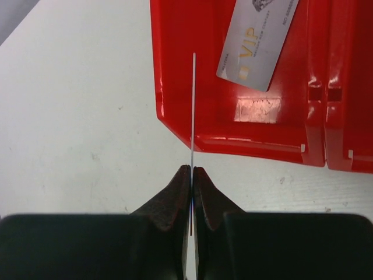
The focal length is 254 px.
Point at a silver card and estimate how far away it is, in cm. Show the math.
Position in the image: (257, 43)
Edge pixels: (228, 29), (282, 46)
Size in pixels = √((282 - 228)² + (46 - 29)²) = 57 px
Actual size ≈ 5.1 cm
Distance from the camera = focal length × actual size / size in pixels = 254 × 5.1 / 57 = 22.7 cm
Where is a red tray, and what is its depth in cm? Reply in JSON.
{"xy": [254, 143], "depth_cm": 20.0}
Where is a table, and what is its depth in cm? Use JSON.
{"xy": [68, 117], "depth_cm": 40.7}
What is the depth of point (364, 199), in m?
0.205
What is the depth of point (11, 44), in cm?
45.7
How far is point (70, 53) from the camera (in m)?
0.371
